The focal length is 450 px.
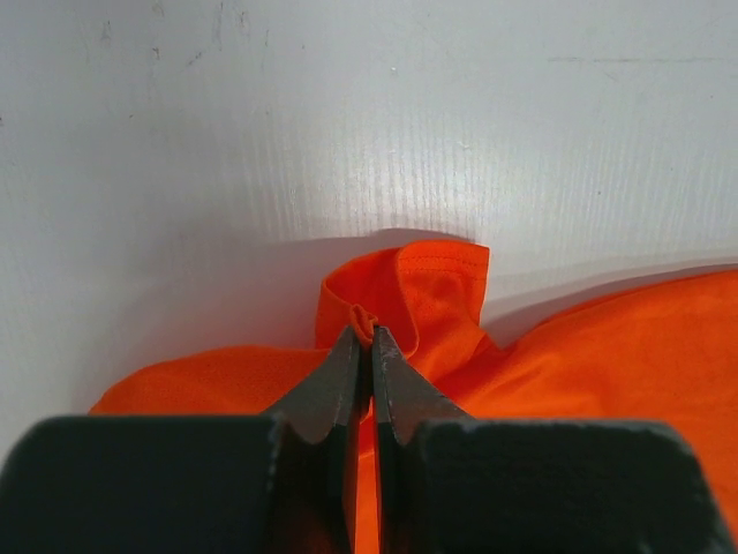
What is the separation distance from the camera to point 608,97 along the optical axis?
7.65 inches

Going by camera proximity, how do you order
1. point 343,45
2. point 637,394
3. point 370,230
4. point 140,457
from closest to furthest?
point 140,457
point 343,45
point 370,230
point 637,394

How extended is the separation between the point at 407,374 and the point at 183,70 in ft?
0.450

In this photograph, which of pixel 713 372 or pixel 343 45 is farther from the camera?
pixel 713 372

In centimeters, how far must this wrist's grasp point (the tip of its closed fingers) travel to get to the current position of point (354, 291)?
3.7

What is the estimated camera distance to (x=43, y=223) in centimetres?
17.1

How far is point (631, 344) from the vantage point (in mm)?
231

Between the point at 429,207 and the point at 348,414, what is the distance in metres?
0.131

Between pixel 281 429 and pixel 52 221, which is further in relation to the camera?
pixel 52 221

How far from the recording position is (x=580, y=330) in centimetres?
21.8

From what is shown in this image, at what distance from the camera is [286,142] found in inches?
6.97

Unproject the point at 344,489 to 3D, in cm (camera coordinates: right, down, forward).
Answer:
(-0.3, 3.0, 6.7)

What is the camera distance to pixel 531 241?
0.686 feet

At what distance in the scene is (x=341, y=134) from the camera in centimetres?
18.0

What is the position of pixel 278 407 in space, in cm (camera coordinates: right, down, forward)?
(-1.5, 2.2, 8.3)

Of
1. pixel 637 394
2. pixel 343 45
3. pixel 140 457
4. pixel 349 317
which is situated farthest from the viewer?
pixel 637 394

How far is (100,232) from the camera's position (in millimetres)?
176

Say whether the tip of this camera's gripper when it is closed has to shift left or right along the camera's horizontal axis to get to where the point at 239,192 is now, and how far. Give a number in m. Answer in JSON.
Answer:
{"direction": "left", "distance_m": 0.047}

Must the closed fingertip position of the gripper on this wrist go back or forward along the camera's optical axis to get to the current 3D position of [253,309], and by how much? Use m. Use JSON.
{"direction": "forward", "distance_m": 0.046}

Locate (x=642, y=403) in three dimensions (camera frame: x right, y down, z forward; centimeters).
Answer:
(15.5, 6.5, 24.6)

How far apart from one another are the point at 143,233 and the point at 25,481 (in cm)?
16.3

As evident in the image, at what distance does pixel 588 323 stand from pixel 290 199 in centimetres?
15.4

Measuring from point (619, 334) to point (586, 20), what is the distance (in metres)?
0.145

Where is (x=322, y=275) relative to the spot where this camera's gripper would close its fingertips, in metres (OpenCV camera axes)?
(-0.016, -0.021, 0.047)

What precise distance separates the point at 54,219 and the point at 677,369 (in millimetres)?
307

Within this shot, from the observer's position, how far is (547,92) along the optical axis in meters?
0.189

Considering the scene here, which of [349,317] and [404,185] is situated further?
[404,185]
